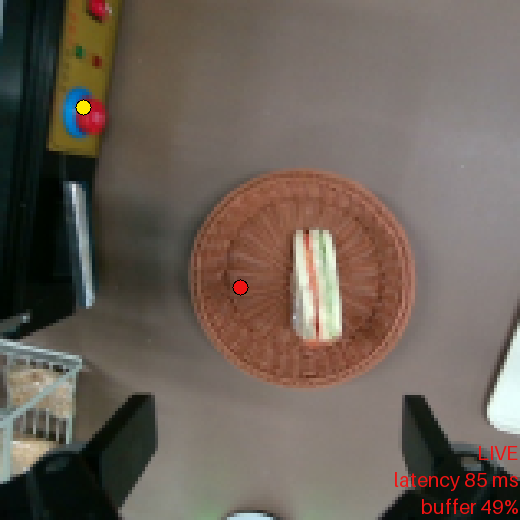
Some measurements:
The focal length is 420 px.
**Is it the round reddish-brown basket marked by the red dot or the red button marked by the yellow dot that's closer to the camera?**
red button

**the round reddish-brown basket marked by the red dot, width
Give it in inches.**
11.5

